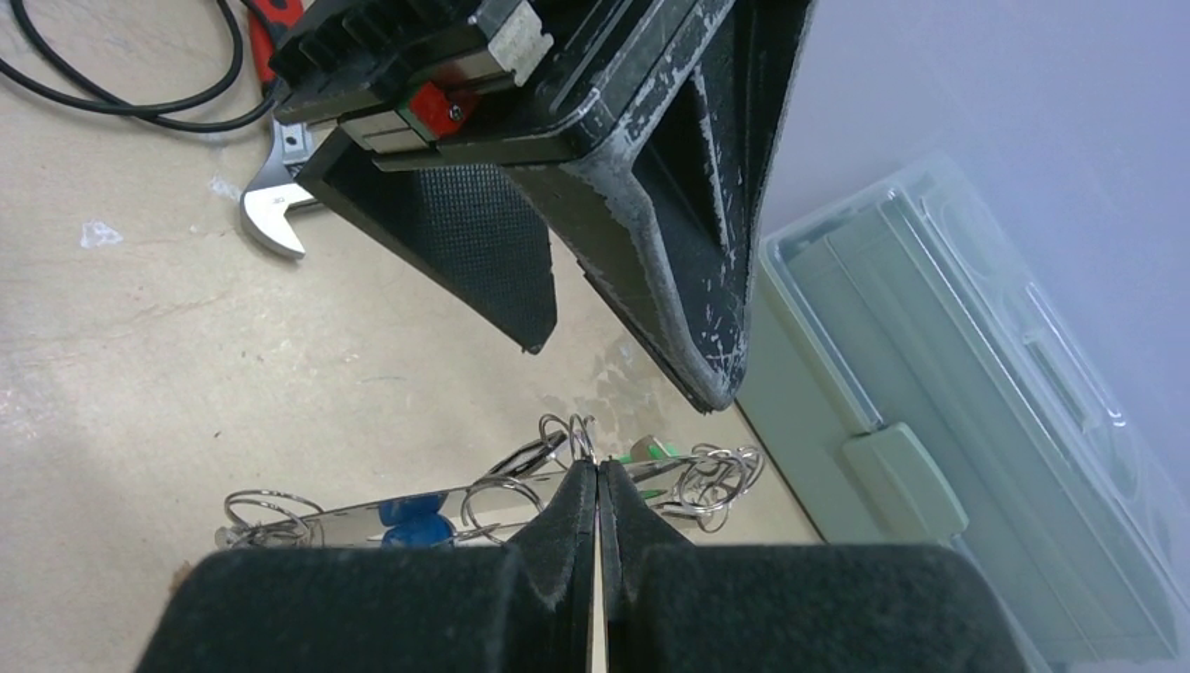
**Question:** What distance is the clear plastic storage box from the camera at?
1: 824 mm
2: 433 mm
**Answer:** 2

